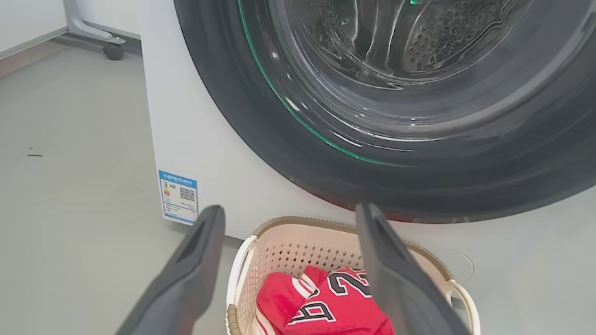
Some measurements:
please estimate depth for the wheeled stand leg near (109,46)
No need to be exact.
998 mm from the camera.

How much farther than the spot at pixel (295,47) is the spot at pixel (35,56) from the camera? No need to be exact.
Around 524 mm deeper.

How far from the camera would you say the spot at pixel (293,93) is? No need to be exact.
Depth: 383 mm.

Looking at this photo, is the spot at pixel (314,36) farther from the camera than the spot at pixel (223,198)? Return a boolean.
False

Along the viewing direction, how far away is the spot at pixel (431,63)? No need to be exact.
359 mm, roughly.

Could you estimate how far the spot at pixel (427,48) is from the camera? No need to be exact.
It's roughly 350 mm from the lens.

